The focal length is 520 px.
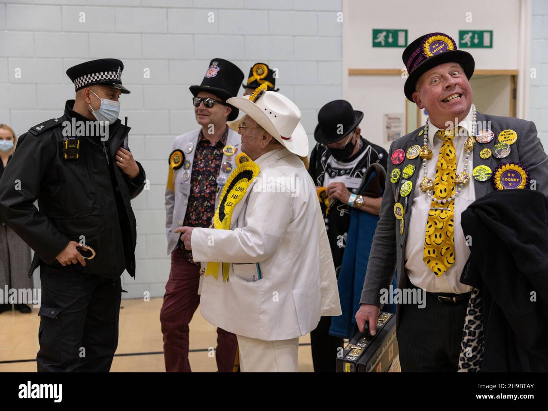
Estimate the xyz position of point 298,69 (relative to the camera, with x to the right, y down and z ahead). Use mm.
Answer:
(251, -1407, 5323)

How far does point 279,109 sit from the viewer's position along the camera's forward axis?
225 centimetres

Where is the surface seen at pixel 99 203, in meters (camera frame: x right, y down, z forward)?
(-0.85, -0.01, 2.51)

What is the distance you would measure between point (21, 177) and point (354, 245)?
1.72 meters

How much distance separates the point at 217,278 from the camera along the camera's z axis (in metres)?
2.27

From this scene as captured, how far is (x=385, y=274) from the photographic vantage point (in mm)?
2170

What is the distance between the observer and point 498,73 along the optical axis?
5580 mm

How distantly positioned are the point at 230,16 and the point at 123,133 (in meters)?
2.91

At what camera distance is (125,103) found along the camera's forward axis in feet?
16.9

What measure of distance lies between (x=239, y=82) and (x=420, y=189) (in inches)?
73.5

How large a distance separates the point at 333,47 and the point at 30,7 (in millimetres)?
2978

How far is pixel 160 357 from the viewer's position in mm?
3701

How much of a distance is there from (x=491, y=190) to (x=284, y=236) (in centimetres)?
85

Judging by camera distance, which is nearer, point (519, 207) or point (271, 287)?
point (519, 207)

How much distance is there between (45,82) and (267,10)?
2.31 meters

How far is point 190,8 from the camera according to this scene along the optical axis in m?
5.11

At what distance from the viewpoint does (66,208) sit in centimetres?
245

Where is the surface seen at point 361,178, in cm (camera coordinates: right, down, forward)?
(52, -16, 305)

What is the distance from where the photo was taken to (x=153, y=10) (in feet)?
16.6

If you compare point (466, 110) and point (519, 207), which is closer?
point (519, 207)
